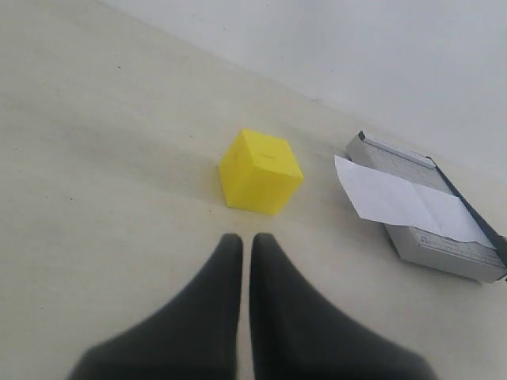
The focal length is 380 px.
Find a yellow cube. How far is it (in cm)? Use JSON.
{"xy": [259, 170], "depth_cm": 36.4}
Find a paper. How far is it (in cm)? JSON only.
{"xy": [383, 197], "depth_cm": 50.0}
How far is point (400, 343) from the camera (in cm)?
37.8
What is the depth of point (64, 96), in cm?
39.5
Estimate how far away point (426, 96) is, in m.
0.75
